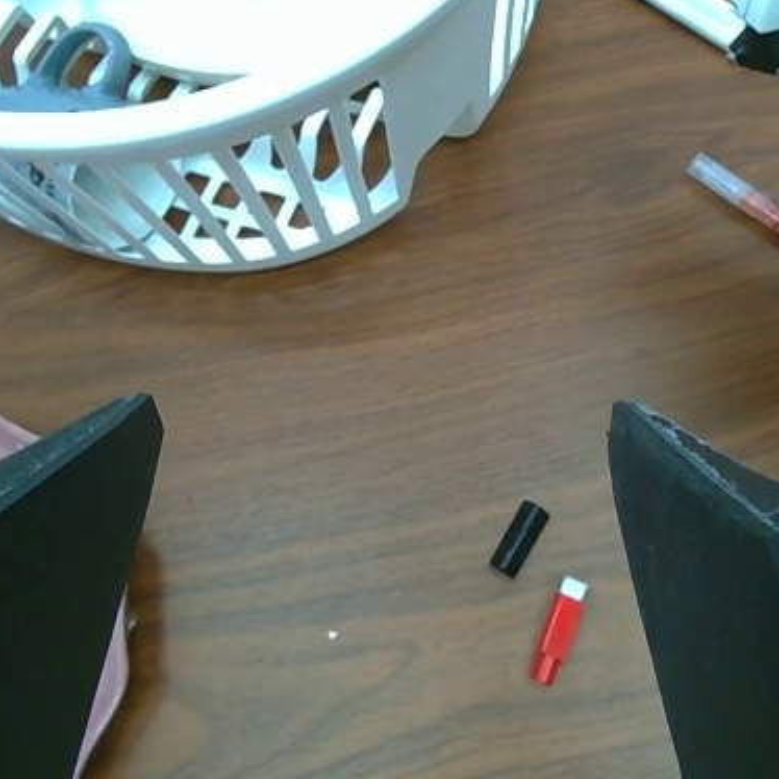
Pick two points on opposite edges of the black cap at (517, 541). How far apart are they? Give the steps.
True size ≈ 3.0 cm
Endpoints: (501, 572), (537, 507)
Size in the image = √((537 - 501)² + (572 - 507)²) = 74 px
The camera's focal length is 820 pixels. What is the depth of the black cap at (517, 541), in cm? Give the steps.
Distance = focal length · true size / size in the image = 820 · 3.0 / 74 = 33.2 cm
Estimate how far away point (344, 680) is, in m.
0.322
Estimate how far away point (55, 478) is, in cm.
10.7
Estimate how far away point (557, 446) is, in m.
0.352
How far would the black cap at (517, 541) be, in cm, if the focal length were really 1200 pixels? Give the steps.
Distance = focal length · true size / size in the image = 1200 · 3.0 / 74 = 48.6 cm
